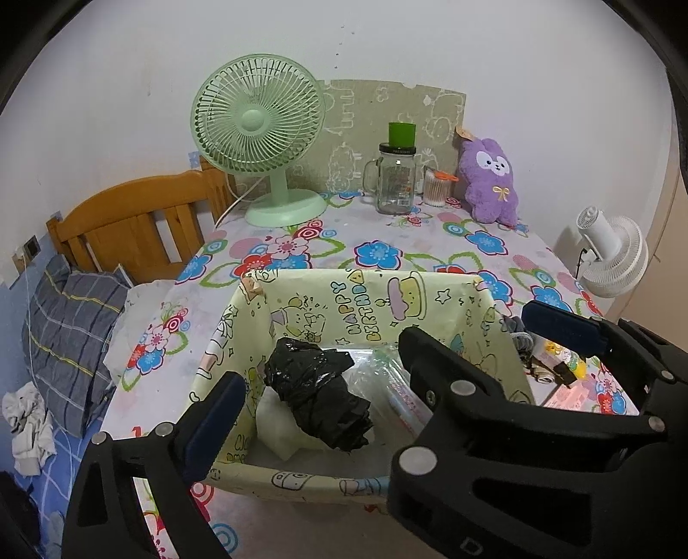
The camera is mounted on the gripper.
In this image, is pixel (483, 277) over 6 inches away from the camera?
yes
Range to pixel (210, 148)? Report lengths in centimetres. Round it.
34 centimetres
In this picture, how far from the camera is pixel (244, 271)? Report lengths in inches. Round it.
15 inches
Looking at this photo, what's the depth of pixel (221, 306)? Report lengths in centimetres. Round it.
32 centimetres
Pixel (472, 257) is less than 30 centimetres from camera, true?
no
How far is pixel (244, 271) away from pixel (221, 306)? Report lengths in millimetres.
77 millimetres
